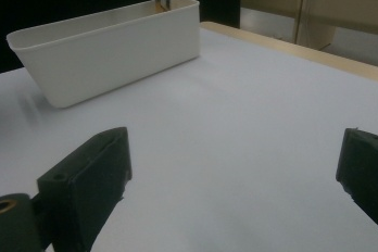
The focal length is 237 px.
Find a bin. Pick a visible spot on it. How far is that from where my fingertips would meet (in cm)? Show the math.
Where the fingertips would meet: at (229, 140), depth: about 11.2 cm
Bin: at (106, 51), depth: about 33.2 cm
Forward = object depth - fingertip depth = 33.2 - 11.2 = 22.0 cm
Right of the fingertips: about -15.7 cm
Down from the fingertips: about -10.9 cm
Straight-line distance = sqrt(forward^2 + right^2 + down^2) = sqrt(22.0^2 + (-15.7)^2 + (-10.9)^2) = 29.1 cm
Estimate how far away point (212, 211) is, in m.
0.203
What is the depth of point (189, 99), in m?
0.340
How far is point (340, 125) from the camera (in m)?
0.276
